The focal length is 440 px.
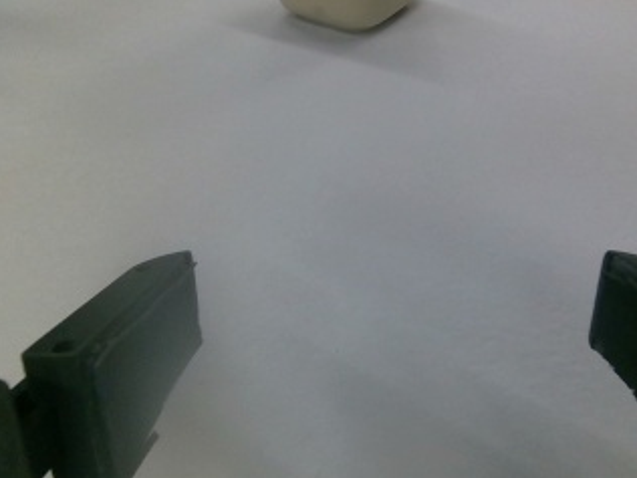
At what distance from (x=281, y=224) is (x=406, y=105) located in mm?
94

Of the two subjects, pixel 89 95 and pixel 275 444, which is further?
pixel 89 95

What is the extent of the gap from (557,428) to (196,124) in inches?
7.85

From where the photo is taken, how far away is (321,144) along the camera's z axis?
0.203 m

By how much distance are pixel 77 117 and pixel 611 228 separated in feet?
0.837

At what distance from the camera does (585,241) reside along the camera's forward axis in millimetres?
152

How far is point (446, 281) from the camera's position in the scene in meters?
0.148

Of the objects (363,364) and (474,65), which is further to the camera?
(474,65)

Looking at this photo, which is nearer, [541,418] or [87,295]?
[541,418]

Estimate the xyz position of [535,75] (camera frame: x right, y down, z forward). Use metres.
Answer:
(0.115, -0.087, 0.223)

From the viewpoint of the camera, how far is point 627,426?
112 millimetres

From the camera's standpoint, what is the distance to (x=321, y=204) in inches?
7.04

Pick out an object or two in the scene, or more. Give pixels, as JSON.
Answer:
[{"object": "cream plastic holder", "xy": [347, 9]}]

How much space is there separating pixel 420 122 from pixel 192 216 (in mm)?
113

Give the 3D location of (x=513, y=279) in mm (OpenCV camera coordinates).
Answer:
(67, 14, 146)

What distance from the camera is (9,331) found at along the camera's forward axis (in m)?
0.156

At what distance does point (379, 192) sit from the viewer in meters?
0.180

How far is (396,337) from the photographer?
0.137 metres
